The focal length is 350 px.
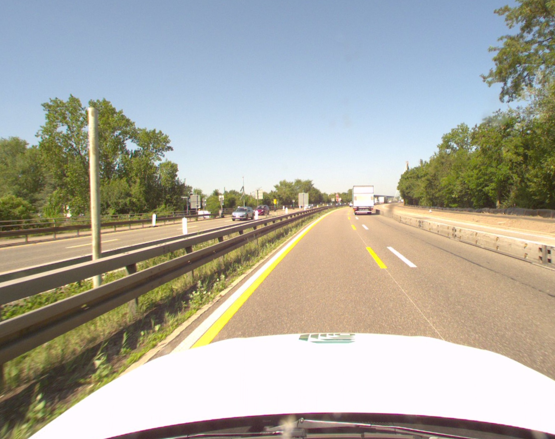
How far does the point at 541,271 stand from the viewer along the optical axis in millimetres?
6663

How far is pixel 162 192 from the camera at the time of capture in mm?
52120

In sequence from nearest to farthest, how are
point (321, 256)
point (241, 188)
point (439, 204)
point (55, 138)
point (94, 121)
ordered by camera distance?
point (94, 121)
point (321, 256)
point (55, 138)
point (439, 204)
point (241, 188)

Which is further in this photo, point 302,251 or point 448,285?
point 302,251

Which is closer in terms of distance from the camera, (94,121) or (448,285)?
(448,285)

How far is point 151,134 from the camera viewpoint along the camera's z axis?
51.3 meters

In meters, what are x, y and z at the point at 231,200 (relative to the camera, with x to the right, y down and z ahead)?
(-8.58, -3.76, 70.02)

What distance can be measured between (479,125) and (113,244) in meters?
32.2

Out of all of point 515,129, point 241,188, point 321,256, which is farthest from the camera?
point 241,188

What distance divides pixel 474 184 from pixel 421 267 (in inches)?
1237

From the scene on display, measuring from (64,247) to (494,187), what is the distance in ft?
110

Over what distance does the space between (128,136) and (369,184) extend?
3950 cm

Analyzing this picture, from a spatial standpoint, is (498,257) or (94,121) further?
(498,257)

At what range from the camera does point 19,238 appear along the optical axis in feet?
84.0

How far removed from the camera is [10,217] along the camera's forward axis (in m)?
27.4

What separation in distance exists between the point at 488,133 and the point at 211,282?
106ft

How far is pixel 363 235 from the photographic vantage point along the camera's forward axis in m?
15.1

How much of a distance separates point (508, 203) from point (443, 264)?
2740 cm

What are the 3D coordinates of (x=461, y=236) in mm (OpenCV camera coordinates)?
(6990, 666, 12283)

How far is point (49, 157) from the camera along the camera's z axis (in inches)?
2146

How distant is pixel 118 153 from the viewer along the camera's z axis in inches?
2072

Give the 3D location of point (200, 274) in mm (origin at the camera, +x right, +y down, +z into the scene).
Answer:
(-1507, 1092, 7375)

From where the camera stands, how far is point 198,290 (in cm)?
598
